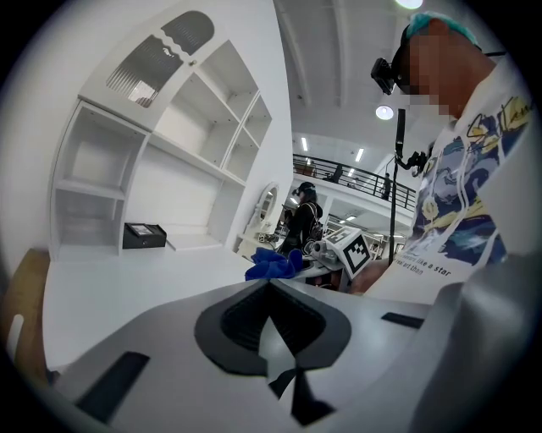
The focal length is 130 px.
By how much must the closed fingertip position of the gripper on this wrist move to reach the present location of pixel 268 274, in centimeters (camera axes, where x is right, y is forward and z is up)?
(-0.9, 6.8, -3.0)

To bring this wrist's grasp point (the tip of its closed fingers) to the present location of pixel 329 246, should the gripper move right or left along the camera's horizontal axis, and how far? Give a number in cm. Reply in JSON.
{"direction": "right", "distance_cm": 10.6}

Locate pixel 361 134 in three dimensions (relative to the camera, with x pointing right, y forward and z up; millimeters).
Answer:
(3367, 3558, 3034)

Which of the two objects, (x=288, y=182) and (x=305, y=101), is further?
(x=305, y=101)

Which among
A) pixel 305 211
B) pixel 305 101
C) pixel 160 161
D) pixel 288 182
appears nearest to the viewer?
pixel 160 161

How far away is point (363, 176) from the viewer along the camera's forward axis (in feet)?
13.75

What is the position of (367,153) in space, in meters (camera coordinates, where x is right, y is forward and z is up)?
(3.922, 3.979, 2.555)

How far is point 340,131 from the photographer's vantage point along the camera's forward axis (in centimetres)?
391.1

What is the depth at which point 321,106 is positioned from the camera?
334.1 cm

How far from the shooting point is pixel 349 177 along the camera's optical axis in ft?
14.32

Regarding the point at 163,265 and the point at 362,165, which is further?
the point at 362,165

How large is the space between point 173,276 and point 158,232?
0.981 ft

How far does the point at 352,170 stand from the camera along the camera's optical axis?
14.469 ft

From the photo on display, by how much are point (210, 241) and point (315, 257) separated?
894 millimetres

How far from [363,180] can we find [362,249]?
5.53 metres

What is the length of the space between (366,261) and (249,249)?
1471 mm

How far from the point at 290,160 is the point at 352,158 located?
385.3cm

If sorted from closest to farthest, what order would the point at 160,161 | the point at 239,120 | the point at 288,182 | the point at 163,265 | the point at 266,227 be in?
the point at 163,265 < the point at 160,161 < the point at 239,120 < the point at 266,227 < the point at 288,182

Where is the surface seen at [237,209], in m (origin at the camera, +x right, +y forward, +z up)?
(-0.243, 0.975, 0.067)

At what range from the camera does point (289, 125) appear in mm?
1782

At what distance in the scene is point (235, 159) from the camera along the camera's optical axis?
3.268ft

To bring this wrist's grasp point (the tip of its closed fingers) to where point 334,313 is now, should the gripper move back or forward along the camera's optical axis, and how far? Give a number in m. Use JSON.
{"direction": "back", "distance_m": 0.056}

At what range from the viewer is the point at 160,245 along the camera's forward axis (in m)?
0.56

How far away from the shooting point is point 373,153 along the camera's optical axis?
3841 mm

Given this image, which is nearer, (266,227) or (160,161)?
(160,161)

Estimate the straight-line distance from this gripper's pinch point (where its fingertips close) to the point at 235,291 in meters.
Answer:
0.04

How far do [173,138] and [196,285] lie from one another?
0.78m
